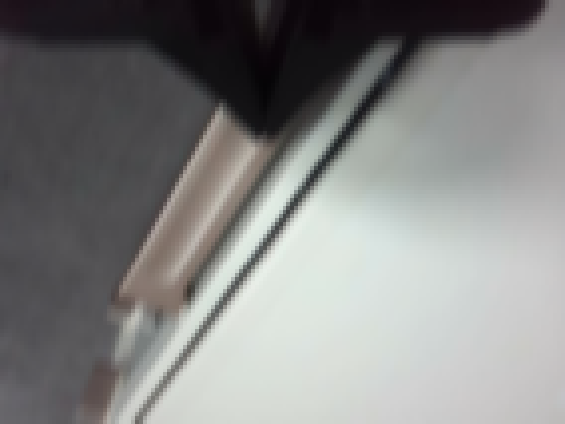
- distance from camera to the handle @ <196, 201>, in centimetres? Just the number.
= 14.1
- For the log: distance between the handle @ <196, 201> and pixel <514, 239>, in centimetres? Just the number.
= 11.3
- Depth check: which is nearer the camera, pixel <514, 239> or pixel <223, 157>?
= pixel <223, 157>
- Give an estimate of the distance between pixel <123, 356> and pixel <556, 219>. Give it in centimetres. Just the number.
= 23.7
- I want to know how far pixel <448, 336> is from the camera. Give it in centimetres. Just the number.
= 18.0
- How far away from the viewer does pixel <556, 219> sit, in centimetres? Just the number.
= 15.8
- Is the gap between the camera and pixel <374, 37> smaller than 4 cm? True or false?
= False
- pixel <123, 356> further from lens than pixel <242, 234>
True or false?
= True
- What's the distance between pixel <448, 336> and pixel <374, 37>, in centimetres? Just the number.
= 15.2
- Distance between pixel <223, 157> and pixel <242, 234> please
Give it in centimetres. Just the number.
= 2.7
